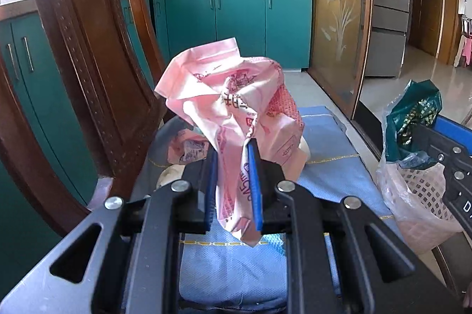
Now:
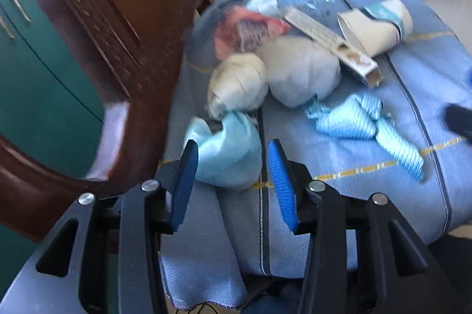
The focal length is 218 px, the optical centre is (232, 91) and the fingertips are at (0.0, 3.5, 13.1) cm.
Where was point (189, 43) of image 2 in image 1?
[152, 143]
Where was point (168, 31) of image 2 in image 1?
[142, 132]
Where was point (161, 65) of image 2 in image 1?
[135, 154]
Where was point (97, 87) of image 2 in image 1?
[90, 151]
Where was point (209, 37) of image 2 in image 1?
[166, 143]
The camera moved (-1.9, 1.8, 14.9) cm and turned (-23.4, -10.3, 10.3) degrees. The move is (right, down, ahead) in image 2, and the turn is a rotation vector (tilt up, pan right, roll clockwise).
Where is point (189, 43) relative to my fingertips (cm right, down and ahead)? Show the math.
In image 1: (152, 143)
Lens distortion: too large to triangulate
Depth ≈ 28.5 cm
Right of the camera ≈ -5.8 cm
Down from the camera ≈ -6.5 cm
From the fingertips = (right, down, depth) - fingertips = (-5.8, -6.5, 28.5) - (0.0, 3.5, 13.1) = (-5.8, -10.0, 15.4) cm
Between the fingers? no
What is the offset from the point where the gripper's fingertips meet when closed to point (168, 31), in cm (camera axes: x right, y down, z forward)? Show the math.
In image 1: (142, 132)
Lens distortion: too large to triangulate
Depth ≈ 21.8 cm
Right of the camera ≈ -6.7 cm
Down from the camera ≈ -6.5 cm
From the fingertips = (right, down, depth) - fingertips = (-6.7, -6.5, 21.8) - (0.0, 3.5, 13.1) = (-6.7, -10.0, 8.7) cm
Between the fingers? no
